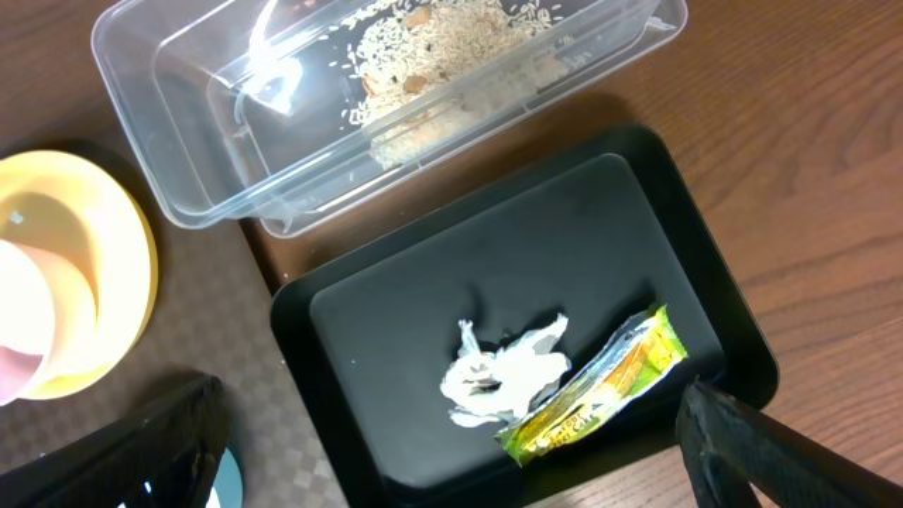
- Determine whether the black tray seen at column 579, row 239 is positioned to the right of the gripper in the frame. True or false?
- True.
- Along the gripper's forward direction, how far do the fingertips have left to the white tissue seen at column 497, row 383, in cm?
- Roughly 16.8 centimetres.
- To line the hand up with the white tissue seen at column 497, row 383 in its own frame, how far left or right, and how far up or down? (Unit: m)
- 0.032 metres to the right, 0.133 metres down.
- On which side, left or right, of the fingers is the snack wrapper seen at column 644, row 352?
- Right.
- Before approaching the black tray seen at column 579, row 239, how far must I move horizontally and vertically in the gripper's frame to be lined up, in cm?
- 8.8 centimetres to the right, 4.9 centimetres down.
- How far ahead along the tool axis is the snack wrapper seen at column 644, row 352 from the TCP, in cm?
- Roughly 16.4 centimetres.
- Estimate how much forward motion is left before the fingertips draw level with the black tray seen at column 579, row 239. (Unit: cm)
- Roughly 21.4 centimetres.
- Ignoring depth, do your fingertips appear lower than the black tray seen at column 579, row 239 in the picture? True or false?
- True.
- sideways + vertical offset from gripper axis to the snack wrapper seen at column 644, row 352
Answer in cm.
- 12.3 centimetres to the right, 10.5 centimetres down.
